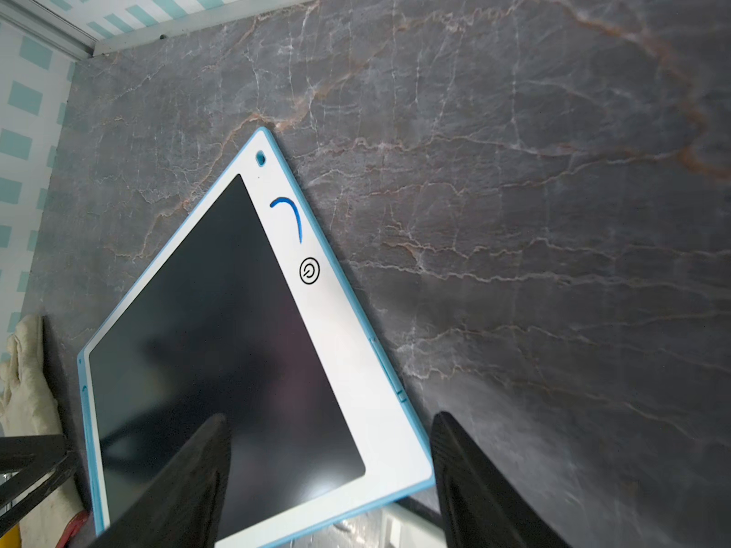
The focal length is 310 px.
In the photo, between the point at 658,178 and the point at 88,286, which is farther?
the point at 88,286

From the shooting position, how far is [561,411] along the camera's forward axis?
0.11m

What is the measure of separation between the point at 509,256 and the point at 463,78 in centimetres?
7.2

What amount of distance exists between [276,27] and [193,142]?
9.6cm

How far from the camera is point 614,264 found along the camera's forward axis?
0.11 meters

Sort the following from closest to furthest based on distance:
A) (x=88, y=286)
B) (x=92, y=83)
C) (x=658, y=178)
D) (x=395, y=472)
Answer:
(x=658, y=178) → (x=395, y=472) → (x=88, y=286) → (x=92, y=83)

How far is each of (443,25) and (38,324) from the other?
0.49 meters

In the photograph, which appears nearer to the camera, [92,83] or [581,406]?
[581,406]

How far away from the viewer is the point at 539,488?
11.1cm

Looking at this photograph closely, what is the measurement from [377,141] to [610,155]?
0.285 feet

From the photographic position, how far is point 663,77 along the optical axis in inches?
4.19

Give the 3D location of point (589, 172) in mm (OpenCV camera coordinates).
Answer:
(74, -32, 112)

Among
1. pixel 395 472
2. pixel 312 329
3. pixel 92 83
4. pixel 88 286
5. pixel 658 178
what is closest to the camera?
pixel 658 178

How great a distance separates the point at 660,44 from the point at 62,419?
0.48 m

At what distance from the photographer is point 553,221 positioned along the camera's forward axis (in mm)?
116

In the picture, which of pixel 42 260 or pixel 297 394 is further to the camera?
pixel 42 260

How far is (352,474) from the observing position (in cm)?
13.6

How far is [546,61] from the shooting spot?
0.396 feet

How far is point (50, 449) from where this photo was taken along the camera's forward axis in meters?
0.19

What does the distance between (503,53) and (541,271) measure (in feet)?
0.27

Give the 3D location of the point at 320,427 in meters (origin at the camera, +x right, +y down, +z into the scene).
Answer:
(-0.022, 0.067, 0.144)

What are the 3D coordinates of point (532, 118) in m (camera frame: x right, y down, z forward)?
(0.061, -0.054, 0.121)

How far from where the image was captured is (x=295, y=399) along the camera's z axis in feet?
0.50
